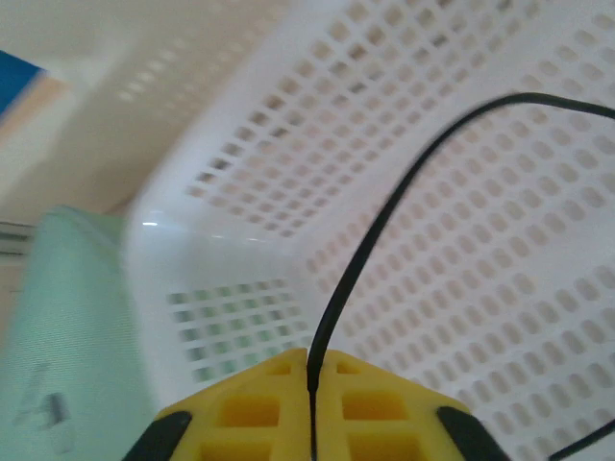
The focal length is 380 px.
TCP approach offset of the white perforated basket at pixel 481,300 (cm) ... 8.8
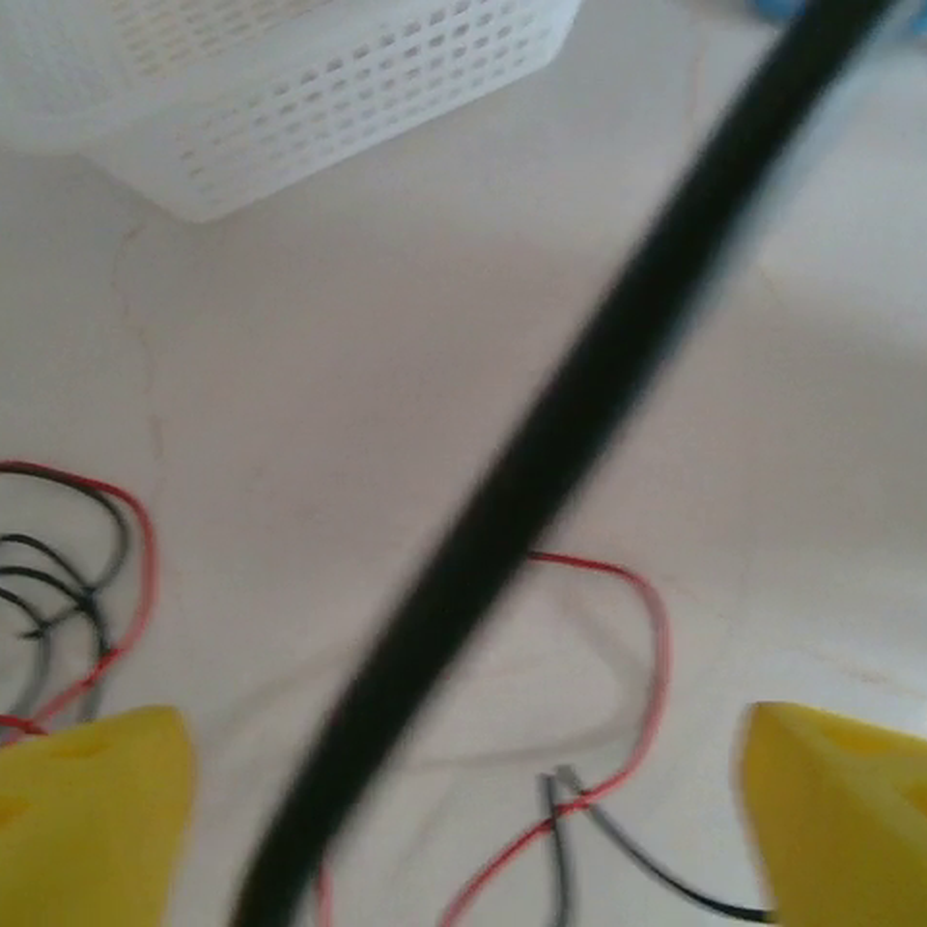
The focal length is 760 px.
TCP approach offset of the white perforated plastic basket at pixel 211,105 (cm) ... 20.0
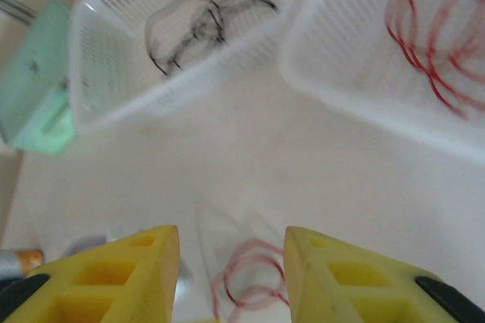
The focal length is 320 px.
TCP approach offset of the white perforated plastic basket at pixel 340,56 (cm) ... 27.5
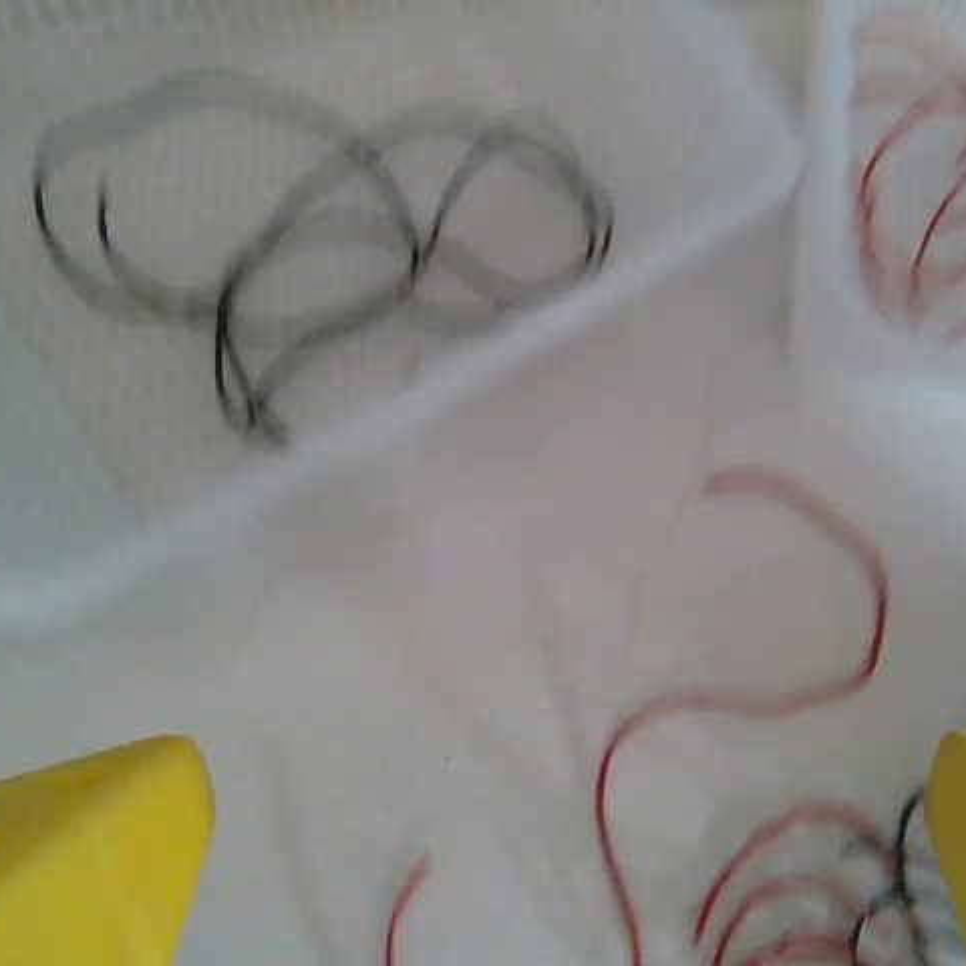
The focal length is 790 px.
TCP approach offset of the white perforated plastic basket at pixel 77,461 (cm) ... 21.9
